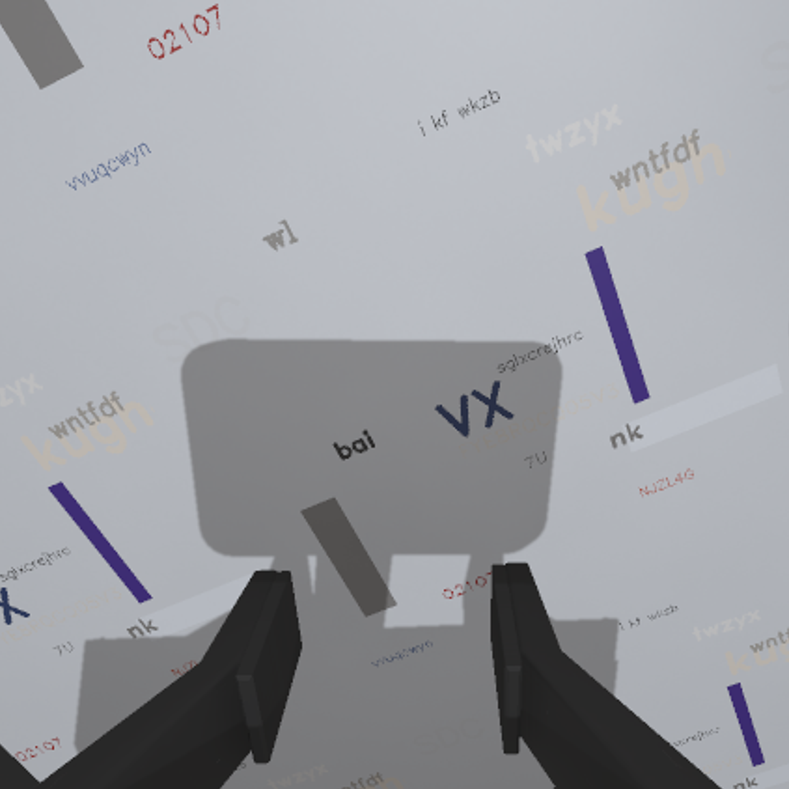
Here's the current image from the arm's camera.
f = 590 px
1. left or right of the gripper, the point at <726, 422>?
right
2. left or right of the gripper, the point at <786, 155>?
right
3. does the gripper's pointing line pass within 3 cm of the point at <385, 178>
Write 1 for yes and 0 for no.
0
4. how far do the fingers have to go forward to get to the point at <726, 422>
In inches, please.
0.9 in
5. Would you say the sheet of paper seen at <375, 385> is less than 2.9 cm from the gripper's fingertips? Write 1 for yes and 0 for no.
0
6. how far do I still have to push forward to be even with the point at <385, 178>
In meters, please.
0.022 m
